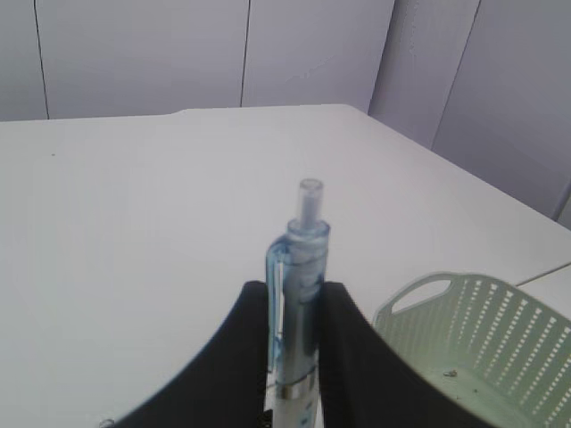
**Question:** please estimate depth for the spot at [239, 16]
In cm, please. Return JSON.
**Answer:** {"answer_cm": 80.5}

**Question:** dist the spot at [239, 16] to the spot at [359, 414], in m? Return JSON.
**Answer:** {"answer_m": 0.832}

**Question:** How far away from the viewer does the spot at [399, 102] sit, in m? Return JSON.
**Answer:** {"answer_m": 1.015}

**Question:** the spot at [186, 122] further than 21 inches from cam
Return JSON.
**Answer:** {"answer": true}

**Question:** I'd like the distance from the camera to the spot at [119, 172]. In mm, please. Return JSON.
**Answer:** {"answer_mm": 594}

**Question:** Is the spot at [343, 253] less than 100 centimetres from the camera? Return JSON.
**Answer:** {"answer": true}

